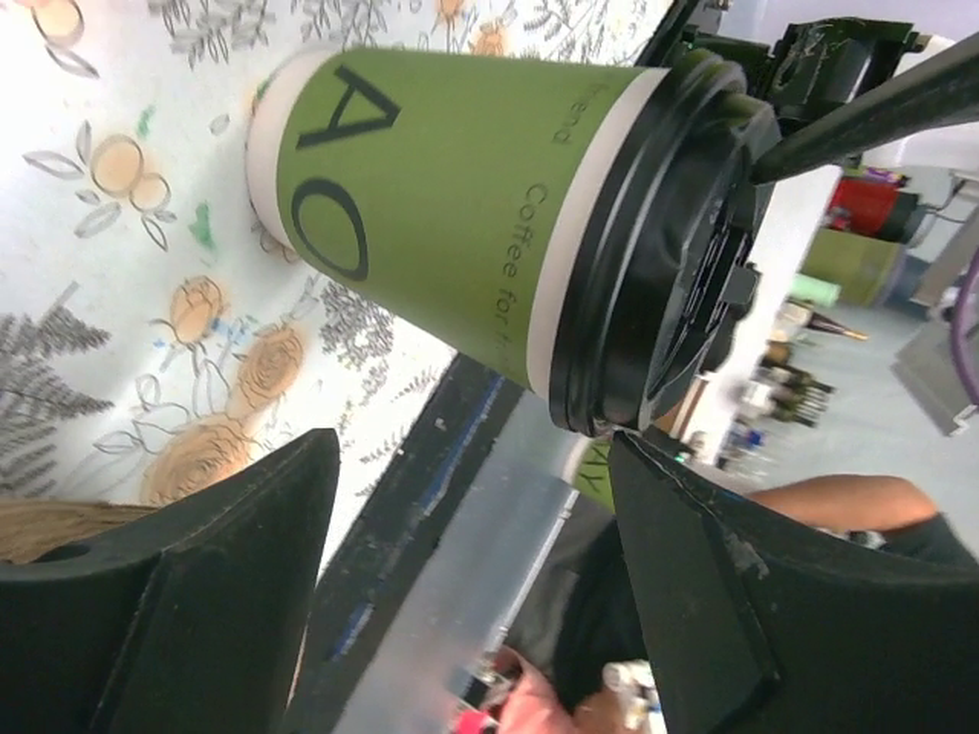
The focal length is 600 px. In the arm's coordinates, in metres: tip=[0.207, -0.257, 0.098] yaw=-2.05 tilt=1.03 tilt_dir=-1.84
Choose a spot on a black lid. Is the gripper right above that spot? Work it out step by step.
Black lid: at (658, 276)
Spot straight below the gripper: (238, 336)
Error right in the picture ≈ 0.010 m
Error up in the picture ≈ 0.055 m
Picture right, in the arm's axes = (cos(yaw), sin(yaw)) = (cos(-2.05), sin(-2.05)) = (-0.461, -0.887)
Picture up, in the arm's axes = (-sin(yaw), cos(yaw)) = (0.887, -0.461)
Move = error right × picture right + error up × picture up = 0.010 × (-0.461, -0.887) + 0.055 × (0.887, -0.461) = (0.044, -0.034) m
New position = tip + move = (0.207, -0.257) + (0.044, -0.034) = (0.251, -0.291) m
Distance to move = √(0.044² + (-0.034)²) = 0.056 m
Lined up (within 0.02 m)? 0.056 ≥ 0.02, so no
